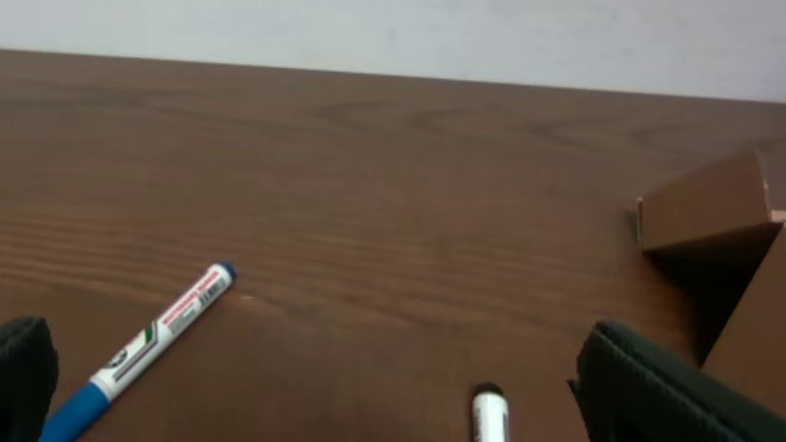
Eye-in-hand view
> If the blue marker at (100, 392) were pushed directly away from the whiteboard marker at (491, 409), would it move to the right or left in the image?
Left.
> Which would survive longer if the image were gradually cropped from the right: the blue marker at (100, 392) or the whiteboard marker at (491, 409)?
The blue marker.
